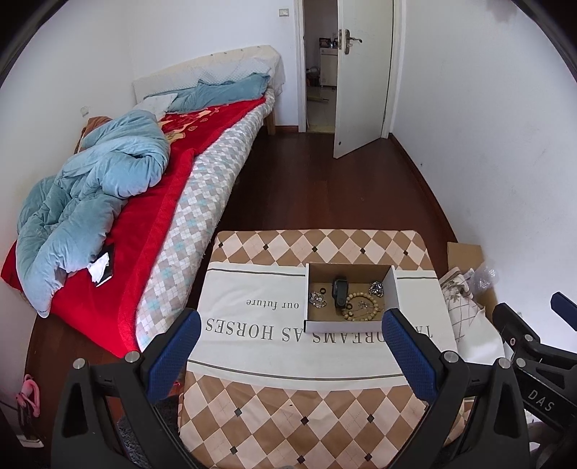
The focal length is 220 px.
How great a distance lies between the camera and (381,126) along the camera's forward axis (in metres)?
1.875

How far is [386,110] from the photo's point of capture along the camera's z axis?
1.754 meters

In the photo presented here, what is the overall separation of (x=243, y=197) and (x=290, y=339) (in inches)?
45.81

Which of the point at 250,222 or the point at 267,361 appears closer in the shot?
the point at 267,361

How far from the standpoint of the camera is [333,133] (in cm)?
204.3

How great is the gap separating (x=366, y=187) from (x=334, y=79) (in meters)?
3.669

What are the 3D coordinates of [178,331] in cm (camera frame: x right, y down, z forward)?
(-5.2, 4.0, 8.7)

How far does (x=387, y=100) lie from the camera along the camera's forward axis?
1.668m

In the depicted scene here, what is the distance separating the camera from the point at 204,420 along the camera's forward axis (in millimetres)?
295

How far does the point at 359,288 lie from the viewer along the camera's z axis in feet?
1.542

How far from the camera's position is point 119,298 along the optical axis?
401 mm

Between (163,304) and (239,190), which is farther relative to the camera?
(239,190)

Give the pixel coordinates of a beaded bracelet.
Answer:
(362, 307)

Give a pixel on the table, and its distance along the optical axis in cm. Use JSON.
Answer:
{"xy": [274, 415], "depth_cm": 31.0}

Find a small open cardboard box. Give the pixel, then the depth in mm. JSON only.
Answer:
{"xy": [352, 327], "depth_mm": 376}

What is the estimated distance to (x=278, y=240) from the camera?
56.6 centimetres

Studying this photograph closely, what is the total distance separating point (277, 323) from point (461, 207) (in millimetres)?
1183

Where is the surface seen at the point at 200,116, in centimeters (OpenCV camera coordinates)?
(-63.6, -90.6, 127.9)

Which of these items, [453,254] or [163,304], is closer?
[163,304]

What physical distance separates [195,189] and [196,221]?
0.469ft
